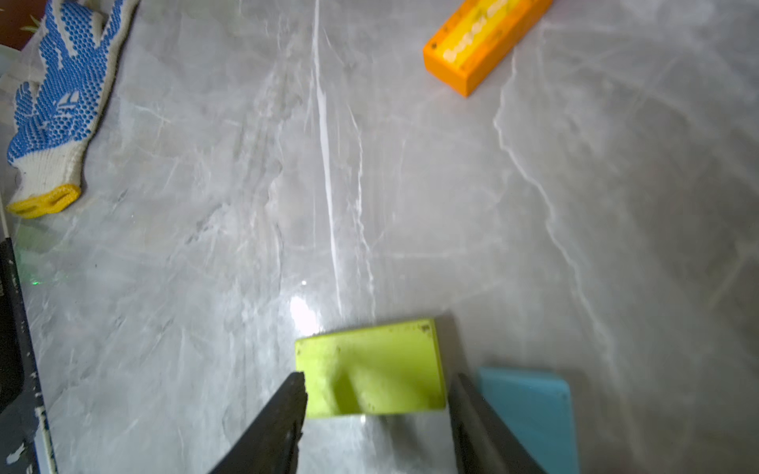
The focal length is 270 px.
Compared with the fingertips, the blue block at pixel [529, 407] sits off to the side by 0.05 m to the right.
Along the tool axis, the green block at pixel [369, 370] sits beyond the tool tip by 0.01 m.
The distance between the lens and the blue block at pixel [529, 407] is 0.09 m.
